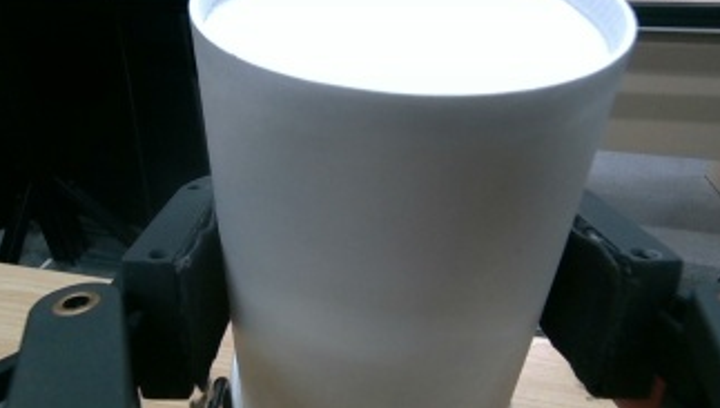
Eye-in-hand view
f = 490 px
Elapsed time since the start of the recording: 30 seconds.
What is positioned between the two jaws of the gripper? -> A cup is positioned between the two jaws of the gripper.
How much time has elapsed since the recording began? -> The elapsed time is 30 seconds.
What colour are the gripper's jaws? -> The gripper's jaws are black or dark grey.
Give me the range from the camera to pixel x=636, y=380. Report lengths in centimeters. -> roughly 7.4 centimeters
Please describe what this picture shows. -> The picture shows a close view of a white cup between two dark gripper jaws, with a light wooden surface below and a dark area in the background at the left.
